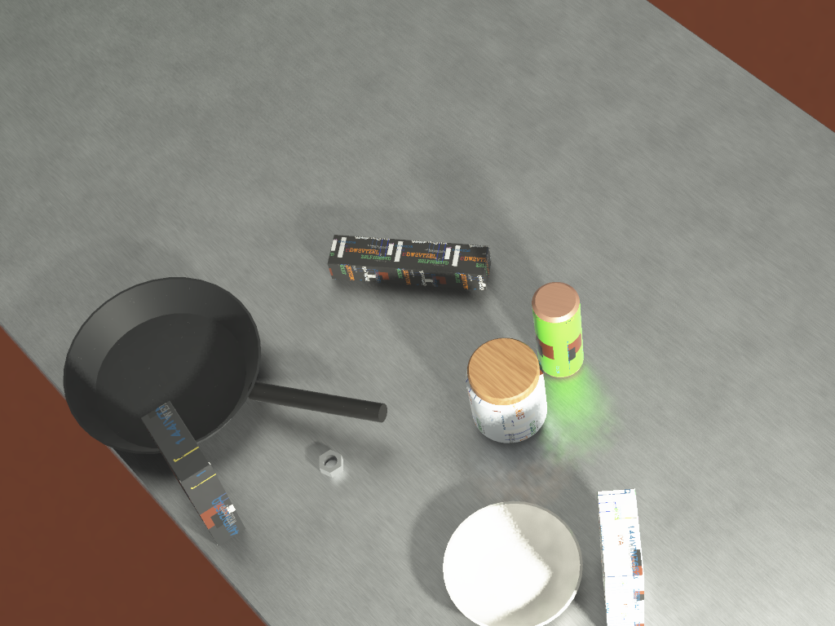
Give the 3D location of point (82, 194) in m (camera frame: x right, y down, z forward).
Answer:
(-0.440, -0.156, 2.070)

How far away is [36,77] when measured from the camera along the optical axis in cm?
218.6

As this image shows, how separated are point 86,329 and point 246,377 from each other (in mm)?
207

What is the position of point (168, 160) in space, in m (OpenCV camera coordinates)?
(-0.329, -0.202, 2.082)

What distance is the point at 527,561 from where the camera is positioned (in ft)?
5.663

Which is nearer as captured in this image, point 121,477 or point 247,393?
point 247,393

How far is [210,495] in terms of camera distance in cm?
169.2

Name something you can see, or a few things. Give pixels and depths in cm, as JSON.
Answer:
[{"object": "box", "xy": [621, 557], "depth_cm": 154.0}]

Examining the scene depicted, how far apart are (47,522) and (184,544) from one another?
9.76 inches

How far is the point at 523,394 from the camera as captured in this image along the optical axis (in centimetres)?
172.0

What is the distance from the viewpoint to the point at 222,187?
80.62 inches

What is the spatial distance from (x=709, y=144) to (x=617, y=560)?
0.661 meters

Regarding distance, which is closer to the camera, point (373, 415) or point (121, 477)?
point (373, 415)

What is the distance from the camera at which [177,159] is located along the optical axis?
2.081 meters

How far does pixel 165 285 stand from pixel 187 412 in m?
0.166

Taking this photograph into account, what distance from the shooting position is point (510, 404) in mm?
1728

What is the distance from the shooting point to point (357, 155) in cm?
204.7

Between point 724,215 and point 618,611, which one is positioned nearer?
point 618,611
